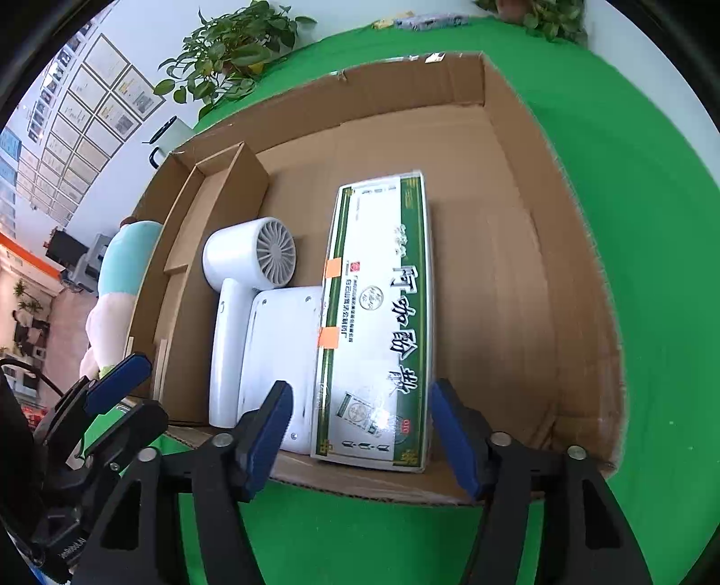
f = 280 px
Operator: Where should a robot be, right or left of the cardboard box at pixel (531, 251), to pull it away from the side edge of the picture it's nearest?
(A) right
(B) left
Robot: B
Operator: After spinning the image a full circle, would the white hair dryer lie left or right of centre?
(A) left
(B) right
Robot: A
